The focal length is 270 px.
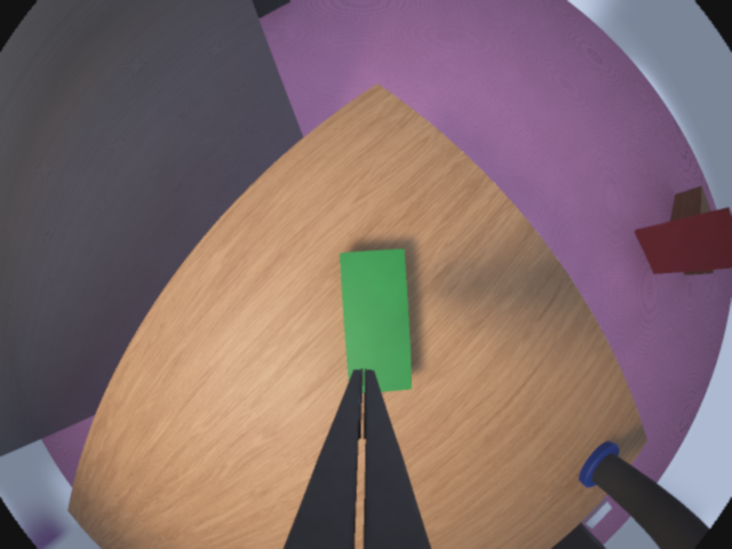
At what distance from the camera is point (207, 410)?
0.253 meters

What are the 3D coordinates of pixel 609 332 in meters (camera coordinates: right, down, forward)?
(1.517, 0.361, 1.142)

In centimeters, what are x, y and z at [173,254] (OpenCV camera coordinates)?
(-59.3, -6.2, 66.9)

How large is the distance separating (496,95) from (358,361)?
1698 millimetres

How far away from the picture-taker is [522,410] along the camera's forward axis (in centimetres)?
25.7

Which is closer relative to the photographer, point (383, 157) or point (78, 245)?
point (383, 157)

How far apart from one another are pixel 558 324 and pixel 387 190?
261 mm

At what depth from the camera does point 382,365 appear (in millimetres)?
229

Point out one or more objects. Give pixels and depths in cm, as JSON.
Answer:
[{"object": "block", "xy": [376, 316], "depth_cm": 23.1}]

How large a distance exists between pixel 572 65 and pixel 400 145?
8.330 feet

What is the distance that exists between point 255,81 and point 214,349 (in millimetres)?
540

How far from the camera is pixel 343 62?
1199mm

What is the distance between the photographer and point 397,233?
0.265 metres

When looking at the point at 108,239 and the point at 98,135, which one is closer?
the point at 98,135

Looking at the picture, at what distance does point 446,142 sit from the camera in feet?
0.891

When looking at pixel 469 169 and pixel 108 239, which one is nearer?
pixel 469 169

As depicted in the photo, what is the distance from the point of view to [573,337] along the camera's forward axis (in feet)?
0.860

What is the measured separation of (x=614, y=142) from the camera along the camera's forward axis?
3.982 feet
